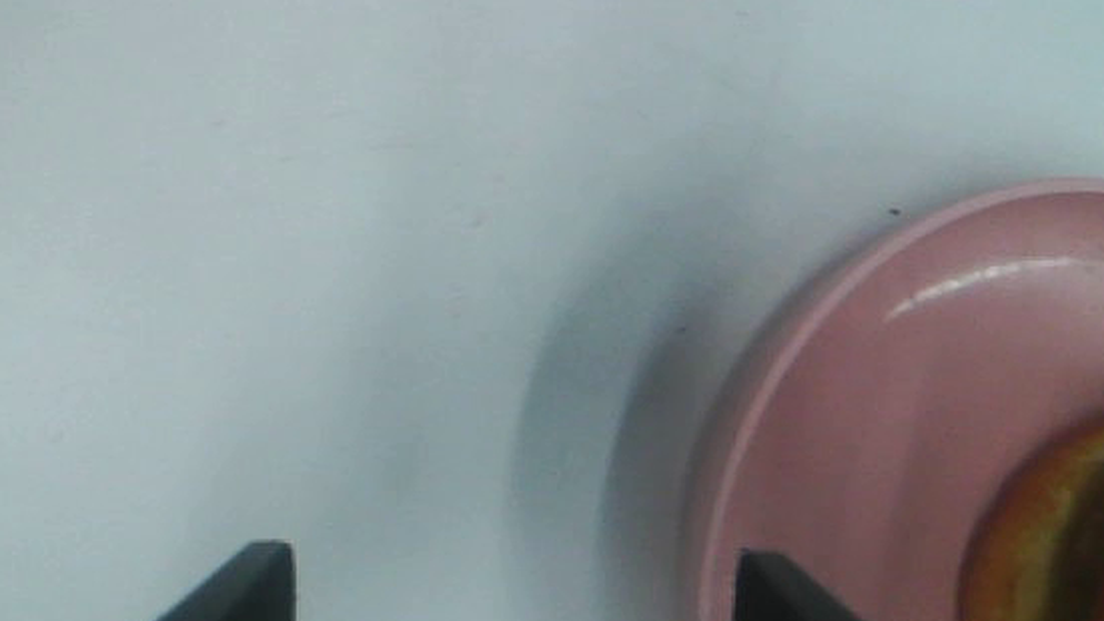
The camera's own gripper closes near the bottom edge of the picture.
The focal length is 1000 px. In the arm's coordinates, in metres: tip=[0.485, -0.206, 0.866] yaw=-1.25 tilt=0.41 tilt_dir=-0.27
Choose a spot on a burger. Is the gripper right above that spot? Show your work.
Burger: at (1060, 613)
Spot straight below the gripper: (410, 491)
Error right in the picture ≈ 0.151 m
Error up in the picture ≈ -0.031 m
Picture right, in the arm's axes = (cos(yaw), sin(yaw)) = (cos(-1.25), sin(-1.25)) = (0.315, -0.949)
Picture up, in the arm's axes = (-sin(yaw), cos(yaw)) = (0.949, 0.315)
Move = error right × picture right + error up × picture up = 0.151 × (0.315, -0.949) + (-0.031) × (0.949, 0.315) = (0.018, -0.153) m
Goal = tip + move = (0.485, -0.206) + (0.018, -0.153) = (0.503, -0.359) m
Length of the move = √(0.018² + (-0.153)²) = 0.154 m
Lined up (within 0.02 m)? 0.154 ≥ 0.02, so no
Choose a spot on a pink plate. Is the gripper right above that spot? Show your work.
Pink plate: at (998, 323)
Spot straight below the gripper: (410, 491)
Error right in the picture ≈ 0.143 m
Error up in the picture ≈ 0.037 m
Picture right, in the arm's axes = (cos(yaw), sin(yaw)) = (cos(-1.25), sin(-1.25)) = (0.315, -0.949)
Picture up, in the arm's axes = (-sin(yaw), cos(yaw)) = (0.949, 0.315)
Move = error right × picture right + error up × picture up = 0.143 × (0.315, -0.949) + 0.037 × (0.949, 0.315) = (0.080, -0.124) m
Goal = tip + move = (0.485, -0.206) + (0.080, -0.124) = (0.565, -0.330) m
Length of the move = √(0.080² + (-0.124)²) = 0.148 m
Lined up (within 0.02 m)? 0.148 ≥ 0.02, so no
